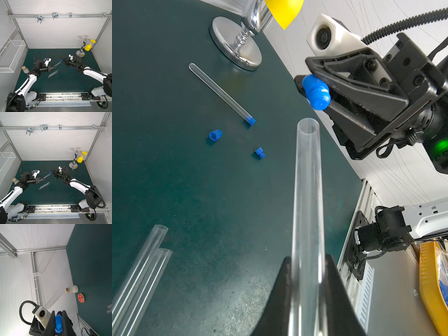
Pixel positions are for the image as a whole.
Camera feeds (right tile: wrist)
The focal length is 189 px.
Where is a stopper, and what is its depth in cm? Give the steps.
Position in the image: (316, 92)
Edges: (307, 76), (326, 107)
Size in pixels = sqrt((326 - 307)^2 + (107 - 76)^2) = 36 px
Physical size ≈ 2.6 cm
Distance = focal length * physical size / size in pixels = 189 * 2.6 / 36 = 13.7 cm
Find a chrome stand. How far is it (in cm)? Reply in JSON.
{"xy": [236, 44], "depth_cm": 50.4}
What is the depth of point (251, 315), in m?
0.26
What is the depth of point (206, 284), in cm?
24.2
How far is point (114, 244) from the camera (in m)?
0.20
